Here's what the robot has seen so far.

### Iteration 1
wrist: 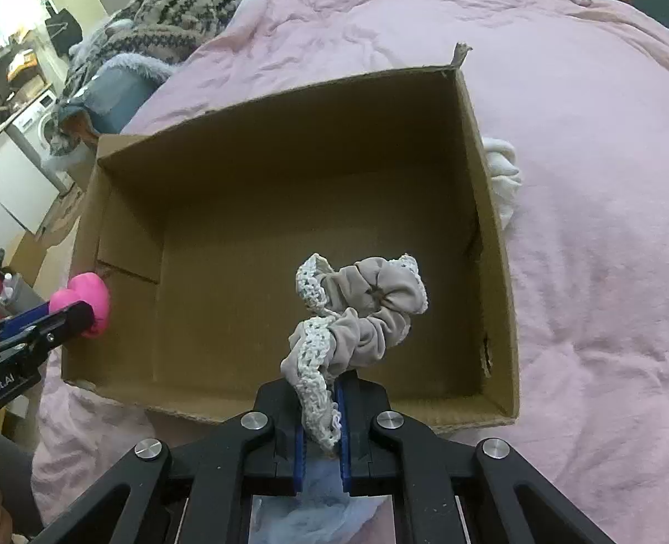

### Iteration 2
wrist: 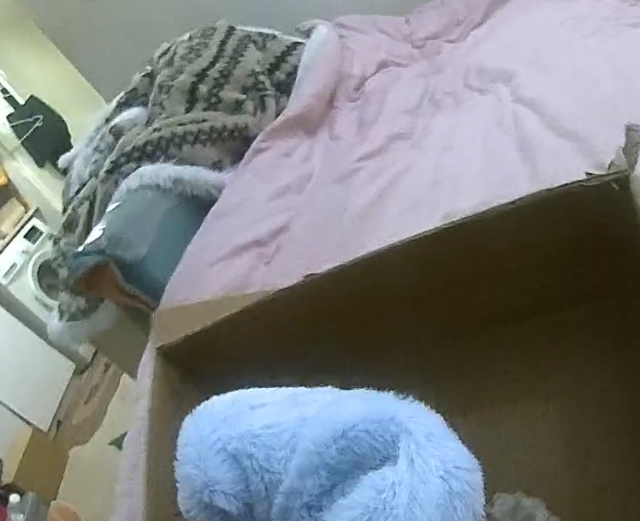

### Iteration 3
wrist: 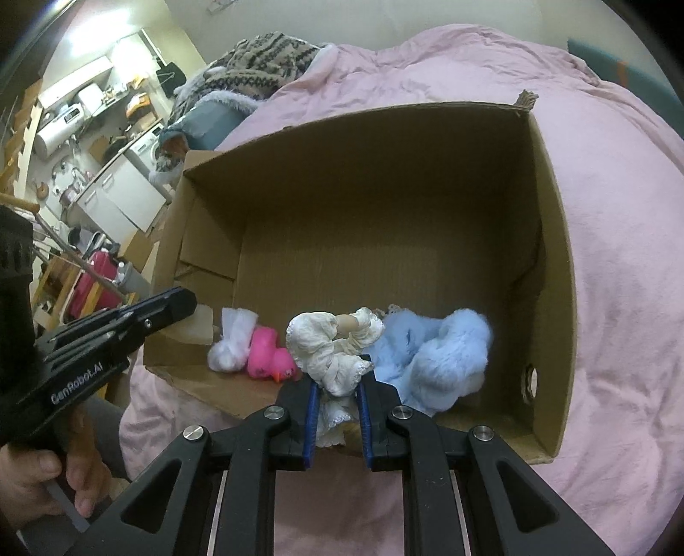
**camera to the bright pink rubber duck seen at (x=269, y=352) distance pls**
20.6 cm

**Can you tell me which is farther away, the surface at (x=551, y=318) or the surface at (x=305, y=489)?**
the surface at (x=305, y=489)

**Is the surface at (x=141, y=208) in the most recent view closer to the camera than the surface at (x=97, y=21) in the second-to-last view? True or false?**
false

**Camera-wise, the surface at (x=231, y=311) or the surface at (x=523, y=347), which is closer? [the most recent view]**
the surface at (x=523, y=347)

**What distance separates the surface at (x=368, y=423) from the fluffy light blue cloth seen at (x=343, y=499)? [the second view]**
1.5 cm

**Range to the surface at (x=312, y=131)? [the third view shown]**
15.0 cm

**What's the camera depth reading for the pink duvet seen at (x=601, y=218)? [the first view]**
23.4 cm

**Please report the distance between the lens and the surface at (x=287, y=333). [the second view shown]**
30.2 cm

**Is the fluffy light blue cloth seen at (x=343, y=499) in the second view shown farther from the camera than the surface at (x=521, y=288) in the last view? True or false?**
false

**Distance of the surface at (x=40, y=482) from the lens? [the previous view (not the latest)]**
185.9 cm

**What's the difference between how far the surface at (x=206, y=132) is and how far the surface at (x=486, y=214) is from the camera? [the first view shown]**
6.3 cm

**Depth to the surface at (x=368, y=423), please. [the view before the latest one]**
9.2 cm

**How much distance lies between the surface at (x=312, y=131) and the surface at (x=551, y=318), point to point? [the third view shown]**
18.0 cm

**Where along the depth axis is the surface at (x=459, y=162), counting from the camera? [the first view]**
20.3 cm

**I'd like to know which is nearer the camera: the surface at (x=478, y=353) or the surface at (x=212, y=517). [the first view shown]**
the surface at (x=212, y=517)

